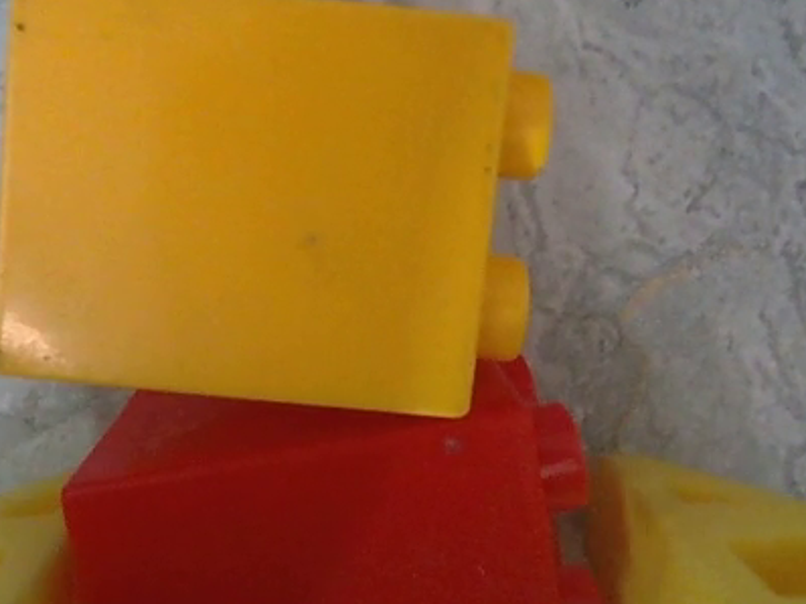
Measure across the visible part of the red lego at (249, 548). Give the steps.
True span ≈ 3.9 cm
Edge pixels: (73, 565), (555, 519)
Apparent span = √((555 - 73)² + (565 - 519)²) = 484 px
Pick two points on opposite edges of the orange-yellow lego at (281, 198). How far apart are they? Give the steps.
True span ≈ 3.8 cm
Edge pixels: (1, 168), (490, 221)
Apparent span = √((490 - 1)² + (221 - 168)²) = 492 px
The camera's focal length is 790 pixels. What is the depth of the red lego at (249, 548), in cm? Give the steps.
Depth = focal length · true span / apparent span = 790 · 3.9 / 484 = 6.4 cm
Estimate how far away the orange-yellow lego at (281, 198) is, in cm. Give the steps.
Depth = focal length · true span / apparent span = 790 · 3.8 / 492 = 6.1 cm
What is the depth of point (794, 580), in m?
0.071
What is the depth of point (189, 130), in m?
0.060
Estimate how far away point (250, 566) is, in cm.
6.3
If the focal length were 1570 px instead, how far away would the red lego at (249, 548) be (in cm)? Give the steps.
Depth = focal length · true span / apparent span = 1570 · 3.9 / 484 = 12.7 cm
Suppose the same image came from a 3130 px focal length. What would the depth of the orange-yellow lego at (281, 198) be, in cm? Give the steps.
Depth = focal length · true span / apparent span = 3130 · 3.8 / 492 = 24.2 cm
